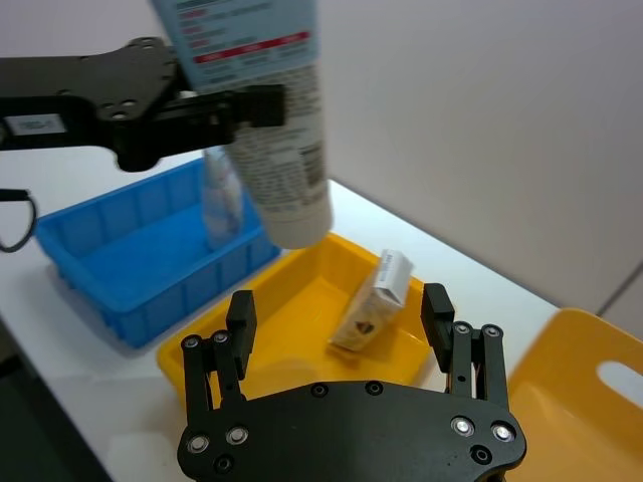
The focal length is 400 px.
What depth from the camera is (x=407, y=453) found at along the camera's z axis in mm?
99

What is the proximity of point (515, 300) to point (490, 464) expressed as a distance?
0.48 m

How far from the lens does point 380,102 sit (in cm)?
56.8

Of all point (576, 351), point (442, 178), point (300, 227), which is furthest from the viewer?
point (442, 178)

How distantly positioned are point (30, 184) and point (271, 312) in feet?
1.35

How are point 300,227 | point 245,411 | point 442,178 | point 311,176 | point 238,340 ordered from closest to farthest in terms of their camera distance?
point 245,411, point 238,340, point 311,176, point 300,227, point 442,178

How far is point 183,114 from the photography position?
16.4 cm

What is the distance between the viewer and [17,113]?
165 millimetres

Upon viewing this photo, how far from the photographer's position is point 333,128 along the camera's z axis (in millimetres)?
647

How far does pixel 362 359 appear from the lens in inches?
16.68

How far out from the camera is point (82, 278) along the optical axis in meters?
0.36

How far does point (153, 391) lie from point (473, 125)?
0.47 meters

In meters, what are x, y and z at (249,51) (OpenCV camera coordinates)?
(-0.031, -0.080, 0.165)

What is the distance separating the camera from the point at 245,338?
16.1 cm

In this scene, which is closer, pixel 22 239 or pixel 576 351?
pixel 576 351

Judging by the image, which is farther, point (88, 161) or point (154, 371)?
point (88, 161)

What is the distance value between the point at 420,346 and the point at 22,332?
0.42 m

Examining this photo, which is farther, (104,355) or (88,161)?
(88,161)

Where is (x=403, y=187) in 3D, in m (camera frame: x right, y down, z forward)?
(0.125, -0.083, 0.615)

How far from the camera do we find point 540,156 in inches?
18.31

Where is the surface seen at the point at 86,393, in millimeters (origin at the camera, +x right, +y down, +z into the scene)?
(-217, 141, 359)

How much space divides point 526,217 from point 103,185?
0.60 metres

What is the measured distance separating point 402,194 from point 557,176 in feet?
0.72
